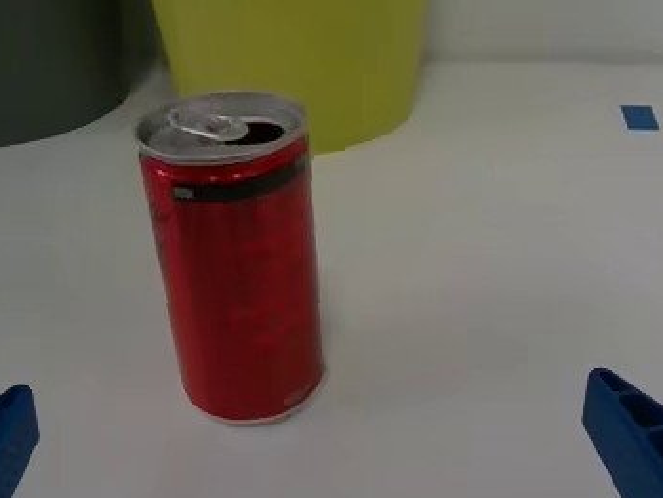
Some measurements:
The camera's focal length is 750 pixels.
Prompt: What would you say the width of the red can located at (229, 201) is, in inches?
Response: 1.8 inches

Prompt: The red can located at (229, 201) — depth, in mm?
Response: 211 millimeters

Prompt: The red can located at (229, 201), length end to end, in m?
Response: 0.109 meters

